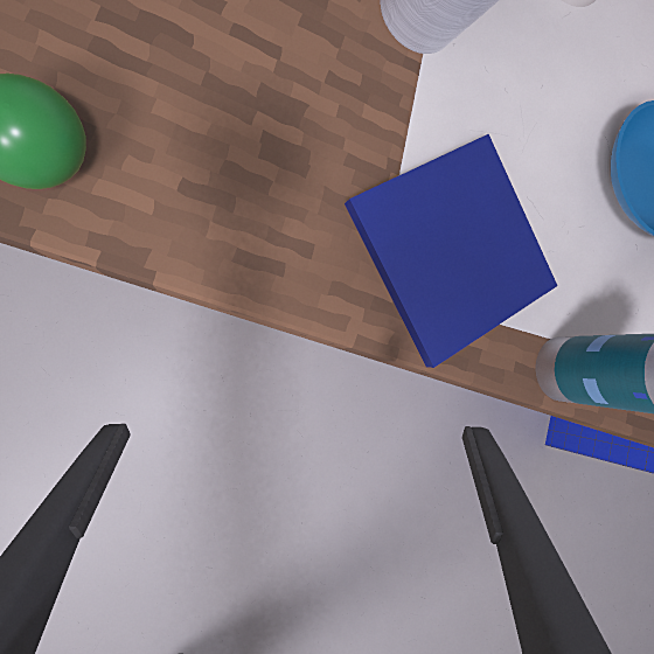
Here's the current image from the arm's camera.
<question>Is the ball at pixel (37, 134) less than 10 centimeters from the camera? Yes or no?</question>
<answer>No</answer>
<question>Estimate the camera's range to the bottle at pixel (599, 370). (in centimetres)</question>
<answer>Around 23.7 centimeters</answer>
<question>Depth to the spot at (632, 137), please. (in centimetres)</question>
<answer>Around 31.0 centimeters</answer>
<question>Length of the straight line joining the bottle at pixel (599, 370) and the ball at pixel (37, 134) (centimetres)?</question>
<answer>Around 28.4 centimeters</answer>
